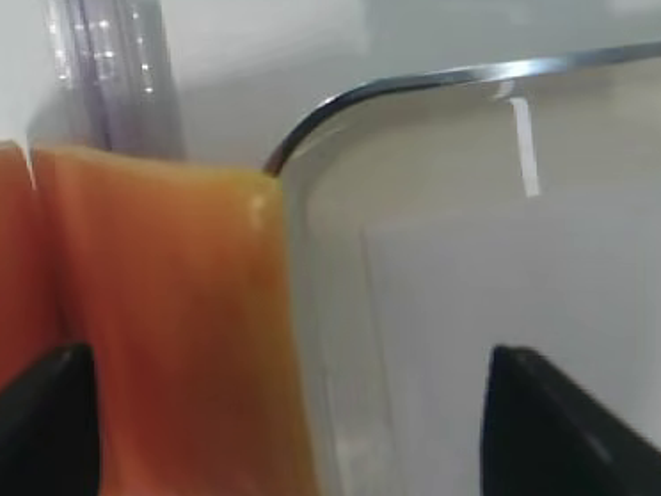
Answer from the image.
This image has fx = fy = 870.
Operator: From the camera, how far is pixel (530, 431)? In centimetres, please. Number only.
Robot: 10.2
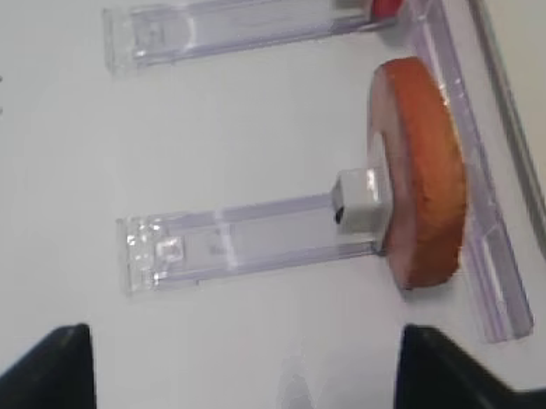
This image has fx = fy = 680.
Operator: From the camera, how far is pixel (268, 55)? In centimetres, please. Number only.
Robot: 37.8
